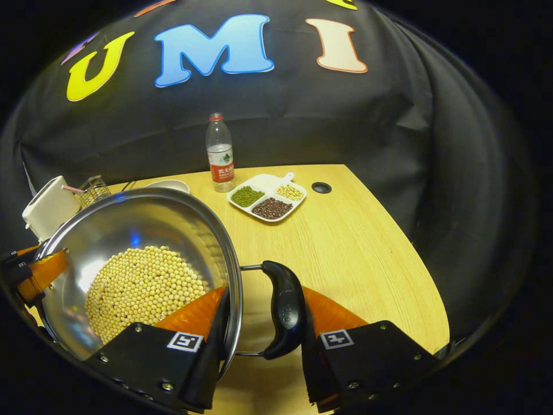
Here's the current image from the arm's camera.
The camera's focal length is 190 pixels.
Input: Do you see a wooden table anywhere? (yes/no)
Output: yes
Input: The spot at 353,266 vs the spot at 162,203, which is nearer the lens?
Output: the spot at 162,203
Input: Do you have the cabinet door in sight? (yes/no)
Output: no
